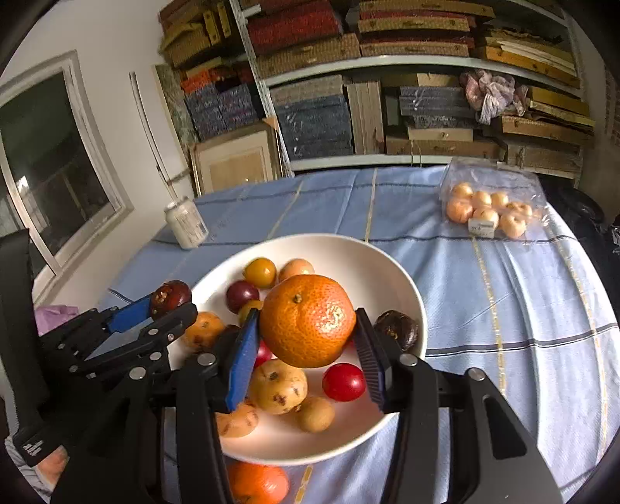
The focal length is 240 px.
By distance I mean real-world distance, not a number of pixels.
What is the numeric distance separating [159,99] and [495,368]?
1794 millimetres

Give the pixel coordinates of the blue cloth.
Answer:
(522,309)

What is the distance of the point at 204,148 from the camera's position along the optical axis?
1.293 metres

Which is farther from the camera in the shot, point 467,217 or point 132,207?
point 132,207

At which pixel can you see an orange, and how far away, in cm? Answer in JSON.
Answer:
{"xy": [307, 320], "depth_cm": 9.7}

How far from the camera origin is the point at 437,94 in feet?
2.647

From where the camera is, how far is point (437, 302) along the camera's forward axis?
0.707 ft

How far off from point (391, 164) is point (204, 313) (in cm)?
118.2

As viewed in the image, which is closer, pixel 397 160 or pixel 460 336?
pixel 460 336

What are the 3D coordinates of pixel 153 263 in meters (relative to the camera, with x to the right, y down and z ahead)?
(-0.313, 0.017, 0.415)

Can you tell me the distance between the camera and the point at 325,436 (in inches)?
5.24

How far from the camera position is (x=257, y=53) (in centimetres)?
87.1

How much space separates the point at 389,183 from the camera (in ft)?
1.382

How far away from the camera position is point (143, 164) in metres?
1.098

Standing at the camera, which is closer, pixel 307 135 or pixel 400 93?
pixel 400 93

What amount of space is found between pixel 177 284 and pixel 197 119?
161.4 centimetres

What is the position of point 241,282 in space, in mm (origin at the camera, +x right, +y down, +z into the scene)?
(-69, 28, 245)

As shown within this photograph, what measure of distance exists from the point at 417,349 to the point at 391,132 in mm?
1263

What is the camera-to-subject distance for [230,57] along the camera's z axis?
114.4 cm
